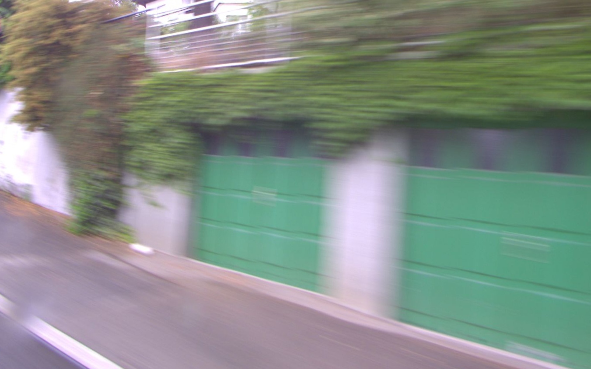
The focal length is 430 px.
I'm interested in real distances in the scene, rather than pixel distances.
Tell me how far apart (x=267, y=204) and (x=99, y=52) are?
400cm

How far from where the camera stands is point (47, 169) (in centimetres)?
837

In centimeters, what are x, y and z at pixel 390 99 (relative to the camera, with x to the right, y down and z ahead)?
(97, -84, 444)

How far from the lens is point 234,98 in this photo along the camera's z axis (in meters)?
5.53

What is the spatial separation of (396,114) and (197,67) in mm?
3192

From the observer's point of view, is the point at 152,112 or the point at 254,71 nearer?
the point at 254,71

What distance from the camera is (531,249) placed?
13.5 ft

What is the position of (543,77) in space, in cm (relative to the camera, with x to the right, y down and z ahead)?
(213, -88, 377)

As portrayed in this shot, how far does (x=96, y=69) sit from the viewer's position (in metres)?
6.90

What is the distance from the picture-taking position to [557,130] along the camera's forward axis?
4033 mm

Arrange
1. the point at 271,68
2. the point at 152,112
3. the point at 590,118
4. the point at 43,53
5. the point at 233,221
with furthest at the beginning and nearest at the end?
the point at 43,53, the point at 152,112, the point at 233,221, the point at 271,68, the point at 590,118

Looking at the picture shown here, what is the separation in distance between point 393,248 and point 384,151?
1012 mm

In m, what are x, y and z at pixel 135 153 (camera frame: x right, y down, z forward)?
(-2.55, -0.48, 6.79)

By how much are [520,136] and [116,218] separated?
583 centimetres

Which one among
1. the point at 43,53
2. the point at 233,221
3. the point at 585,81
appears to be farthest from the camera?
the point at 43,53

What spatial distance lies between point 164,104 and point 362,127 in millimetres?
3150

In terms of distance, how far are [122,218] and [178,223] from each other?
4.40ft

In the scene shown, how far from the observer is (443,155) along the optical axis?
5044mm

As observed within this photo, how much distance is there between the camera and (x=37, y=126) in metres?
7.71

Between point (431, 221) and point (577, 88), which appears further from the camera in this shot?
point (431, 221)

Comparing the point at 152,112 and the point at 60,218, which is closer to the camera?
the point at 152,112

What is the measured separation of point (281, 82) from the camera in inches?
208

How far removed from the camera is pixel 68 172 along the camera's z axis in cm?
734
